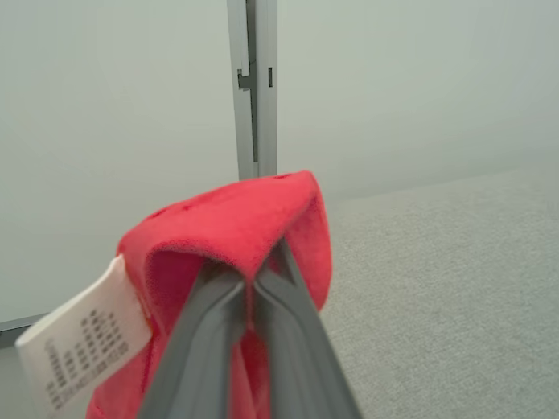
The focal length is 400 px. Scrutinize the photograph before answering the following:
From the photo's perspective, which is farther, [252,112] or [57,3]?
[252,112]

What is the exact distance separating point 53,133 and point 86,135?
5.1 centimetres

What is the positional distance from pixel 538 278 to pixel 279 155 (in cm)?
49.0

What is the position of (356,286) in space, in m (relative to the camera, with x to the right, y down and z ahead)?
(0.069, 0.070, 0.373)

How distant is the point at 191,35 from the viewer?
621 mm

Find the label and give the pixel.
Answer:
(84, 347)

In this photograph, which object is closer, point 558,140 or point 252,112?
point 252,112

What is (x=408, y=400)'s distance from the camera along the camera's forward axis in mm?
274

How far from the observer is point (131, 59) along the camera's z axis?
0.60 m

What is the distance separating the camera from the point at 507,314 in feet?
1.10

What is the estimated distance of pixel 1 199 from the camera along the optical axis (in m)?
0.61

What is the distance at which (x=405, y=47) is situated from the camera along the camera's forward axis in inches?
30.11

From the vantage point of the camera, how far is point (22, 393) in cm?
66.1

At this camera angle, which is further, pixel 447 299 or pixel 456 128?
pixel 456 128

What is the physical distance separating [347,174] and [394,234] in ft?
1.36

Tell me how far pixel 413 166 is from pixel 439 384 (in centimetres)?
67.6

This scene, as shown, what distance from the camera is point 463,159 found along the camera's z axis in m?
0.94

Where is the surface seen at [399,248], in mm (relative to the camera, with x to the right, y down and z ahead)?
(120, 40, 418)
